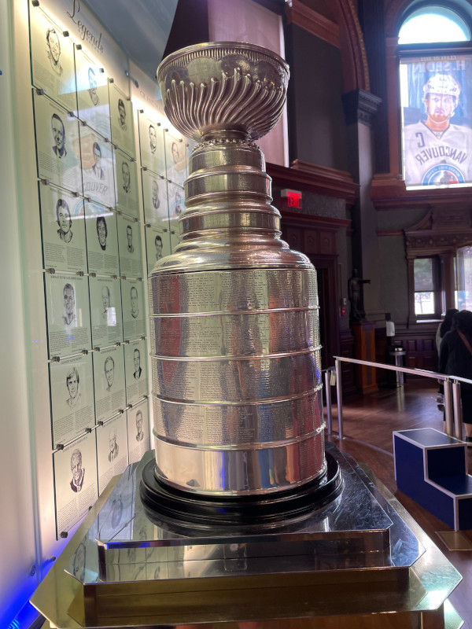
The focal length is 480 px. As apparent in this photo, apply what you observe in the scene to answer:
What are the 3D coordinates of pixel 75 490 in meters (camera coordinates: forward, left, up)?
(2.63, 0.88, -0.97)

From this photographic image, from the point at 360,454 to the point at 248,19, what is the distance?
6.55 meters

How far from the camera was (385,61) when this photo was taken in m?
9.96

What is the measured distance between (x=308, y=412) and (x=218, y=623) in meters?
0.65

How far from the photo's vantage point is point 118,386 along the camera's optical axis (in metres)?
3.31

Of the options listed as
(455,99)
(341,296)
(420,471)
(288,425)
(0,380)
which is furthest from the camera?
(455,99)

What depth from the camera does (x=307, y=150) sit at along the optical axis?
8.33 m

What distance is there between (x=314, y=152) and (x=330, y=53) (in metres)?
2.01

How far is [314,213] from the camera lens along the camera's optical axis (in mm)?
8328

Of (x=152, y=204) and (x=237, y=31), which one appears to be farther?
(x=237, y=31)

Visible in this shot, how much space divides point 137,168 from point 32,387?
2123mm

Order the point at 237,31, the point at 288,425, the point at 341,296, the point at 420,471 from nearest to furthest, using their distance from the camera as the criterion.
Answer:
the point at 288,425 → the point at 420,471 → the point at 237,31 → the point at 341,296

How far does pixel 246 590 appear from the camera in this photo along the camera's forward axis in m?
1.26

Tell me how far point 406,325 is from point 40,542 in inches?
370

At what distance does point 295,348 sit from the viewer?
1507 millimetres

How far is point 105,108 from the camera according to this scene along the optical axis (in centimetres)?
318

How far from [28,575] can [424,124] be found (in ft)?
36.4

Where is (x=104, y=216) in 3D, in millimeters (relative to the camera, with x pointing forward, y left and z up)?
(3129, 862, 641)

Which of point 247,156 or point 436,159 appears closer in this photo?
point 247,156

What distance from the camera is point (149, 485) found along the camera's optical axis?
1613 mm

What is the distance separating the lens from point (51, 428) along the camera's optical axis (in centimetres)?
239

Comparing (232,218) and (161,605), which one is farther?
(232,218)

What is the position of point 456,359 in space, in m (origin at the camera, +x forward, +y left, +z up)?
(5.10, -2.35, -0.48)
